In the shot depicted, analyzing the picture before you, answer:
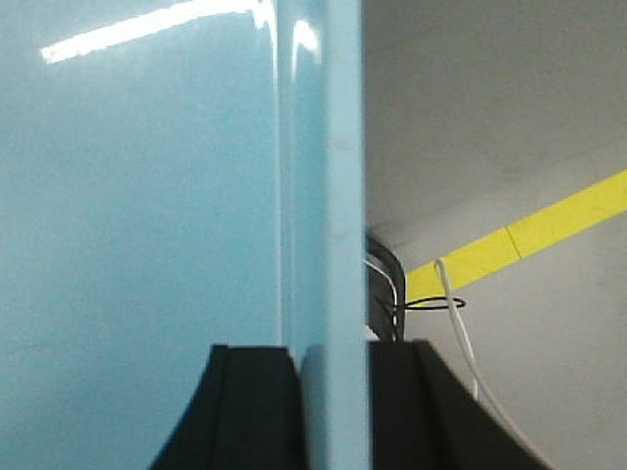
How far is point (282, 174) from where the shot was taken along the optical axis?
209 mm

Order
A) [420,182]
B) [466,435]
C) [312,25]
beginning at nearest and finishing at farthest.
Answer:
[466,435] < [312,25] < [420,182]

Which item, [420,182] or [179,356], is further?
[420,182]

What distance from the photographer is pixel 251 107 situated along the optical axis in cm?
19.8

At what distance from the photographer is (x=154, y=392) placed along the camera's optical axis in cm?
19.8

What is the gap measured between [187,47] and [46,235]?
61mm

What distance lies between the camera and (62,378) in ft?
0.62

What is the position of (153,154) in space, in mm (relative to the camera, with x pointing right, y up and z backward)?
(-42, 21, -189)

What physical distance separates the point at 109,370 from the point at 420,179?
0.94 metres

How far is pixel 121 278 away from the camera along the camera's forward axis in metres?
0.19

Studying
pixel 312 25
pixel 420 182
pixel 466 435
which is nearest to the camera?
pixel 466 435

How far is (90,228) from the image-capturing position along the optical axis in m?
0.19

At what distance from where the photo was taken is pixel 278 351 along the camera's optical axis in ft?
0.37

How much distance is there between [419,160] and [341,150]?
3.154 feet

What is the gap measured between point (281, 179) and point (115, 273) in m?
0.05

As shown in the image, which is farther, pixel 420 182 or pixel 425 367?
pixel 420 182

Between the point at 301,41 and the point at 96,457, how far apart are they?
0.12 m

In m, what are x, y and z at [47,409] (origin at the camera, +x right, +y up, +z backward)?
(-0.068, -0.045, -0.190)

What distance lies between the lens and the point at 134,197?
0.19 meters

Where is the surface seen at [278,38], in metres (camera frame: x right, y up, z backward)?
(-0.010, 0.057, -0.208)

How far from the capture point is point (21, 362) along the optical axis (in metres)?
0.19

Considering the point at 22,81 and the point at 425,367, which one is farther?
the point at 22,81
